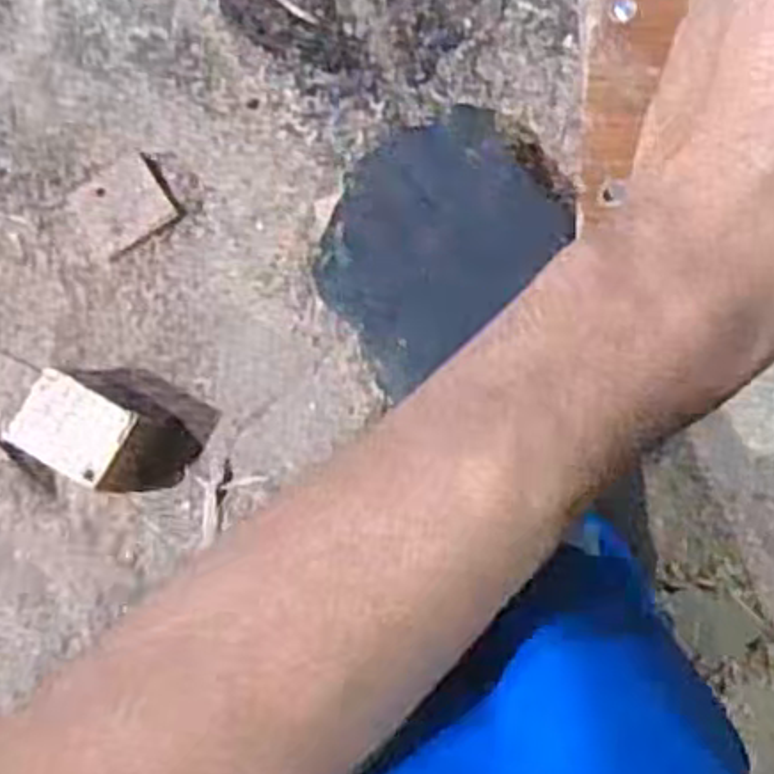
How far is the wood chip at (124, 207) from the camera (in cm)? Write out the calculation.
Edges: (77, 234), (165, 181)
Physical span ≈ 4.6 cm
Span in the image = √((165 − 77)² + (234 − 181)²) = 103 px
Focal length ≈ 1120 px
Depth = focal length × physical span / span in the image = 1120 × 4.6 / 103 = 50.0 cm
